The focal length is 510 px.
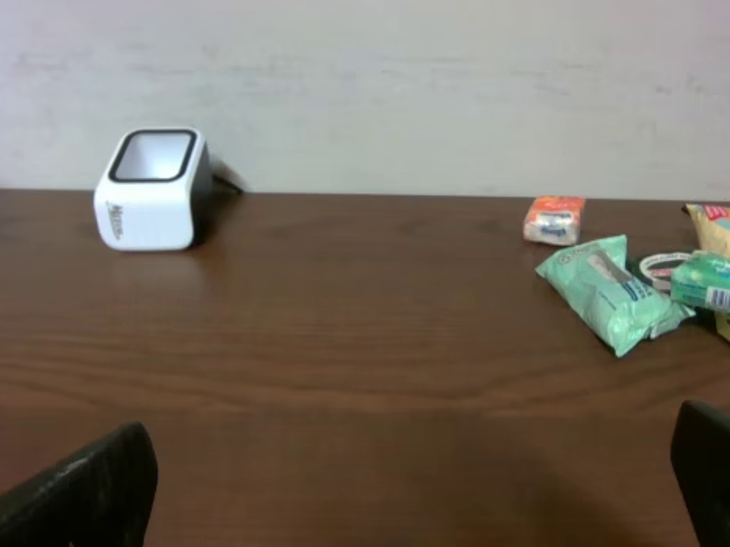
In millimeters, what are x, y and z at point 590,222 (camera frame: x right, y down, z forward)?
(248, -56, 539)

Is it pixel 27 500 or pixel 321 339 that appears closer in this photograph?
pixel 27 500

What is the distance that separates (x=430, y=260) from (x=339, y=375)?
0.568ft

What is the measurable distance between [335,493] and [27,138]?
0.579 meters

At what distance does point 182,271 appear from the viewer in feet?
1.554

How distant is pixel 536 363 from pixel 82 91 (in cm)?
55.8

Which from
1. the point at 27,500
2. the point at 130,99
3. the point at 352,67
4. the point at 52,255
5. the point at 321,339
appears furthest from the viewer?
the point at 130,99

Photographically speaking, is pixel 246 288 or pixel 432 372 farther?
pixel 246 288

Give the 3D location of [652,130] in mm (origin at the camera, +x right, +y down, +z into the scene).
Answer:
(327, -162, 550)

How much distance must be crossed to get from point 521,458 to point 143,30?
54.7 centimetres

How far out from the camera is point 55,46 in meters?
0.559

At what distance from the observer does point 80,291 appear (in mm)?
450

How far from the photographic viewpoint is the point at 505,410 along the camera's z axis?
31.6cm

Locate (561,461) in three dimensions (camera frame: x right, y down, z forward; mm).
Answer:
(113, 108, 282)

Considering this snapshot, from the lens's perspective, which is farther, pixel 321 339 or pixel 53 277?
pixel 53 277

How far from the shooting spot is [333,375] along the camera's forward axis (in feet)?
1.145

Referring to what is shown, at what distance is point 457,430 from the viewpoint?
0.304 meters

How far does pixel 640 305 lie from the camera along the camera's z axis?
352 mm

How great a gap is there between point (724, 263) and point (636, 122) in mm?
267

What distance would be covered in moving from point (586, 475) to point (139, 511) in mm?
256

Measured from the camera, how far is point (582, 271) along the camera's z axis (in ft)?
1.300

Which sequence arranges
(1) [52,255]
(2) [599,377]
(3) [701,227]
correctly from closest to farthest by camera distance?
(2) [599,377] → (3) [701,227] → (1) [52,255]

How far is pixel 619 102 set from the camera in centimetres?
53.8
